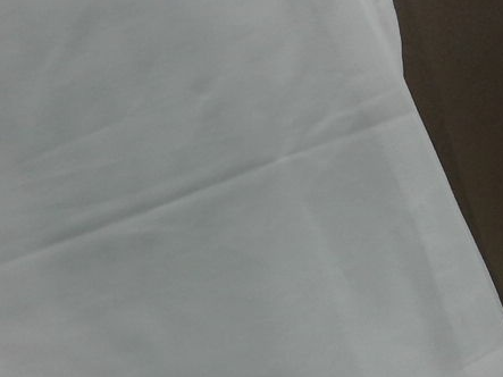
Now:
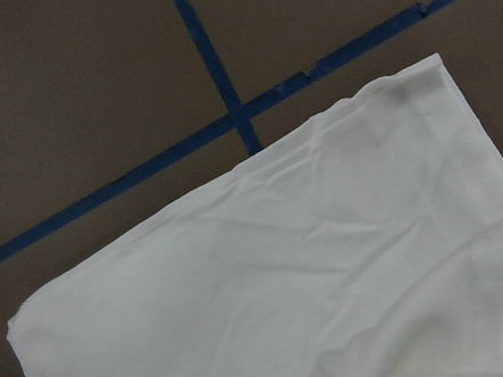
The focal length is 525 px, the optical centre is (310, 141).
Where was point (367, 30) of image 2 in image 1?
out of view
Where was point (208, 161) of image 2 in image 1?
out of view
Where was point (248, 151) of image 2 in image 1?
out of view
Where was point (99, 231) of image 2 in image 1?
out of view
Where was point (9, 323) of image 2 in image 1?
out of view
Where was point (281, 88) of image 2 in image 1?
out of view
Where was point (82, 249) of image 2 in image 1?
out of view
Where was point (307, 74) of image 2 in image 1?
out of view
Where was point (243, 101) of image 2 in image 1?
out of view
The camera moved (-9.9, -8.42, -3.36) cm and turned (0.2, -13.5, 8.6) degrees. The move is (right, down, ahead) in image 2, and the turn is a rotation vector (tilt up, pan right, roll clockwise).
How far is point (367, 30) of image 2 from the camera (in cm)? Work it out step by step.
In image 1: out of view, so can't triangulate
Estimated depth ~ 30.5 cm
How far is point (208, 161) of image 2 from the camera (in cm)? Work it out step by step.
In image 1: out of view, so can't triangulate
Estimated depth ~ 32.8 cm
